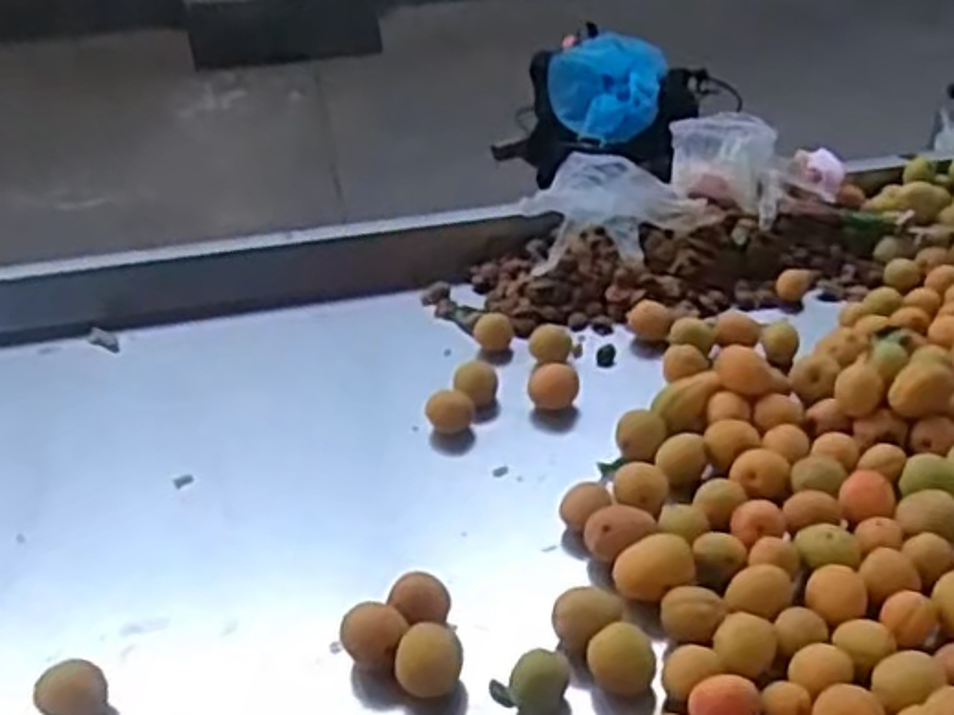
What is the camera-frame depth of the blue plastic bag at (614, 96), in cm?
163.1
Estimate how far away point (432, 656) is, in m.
0.641
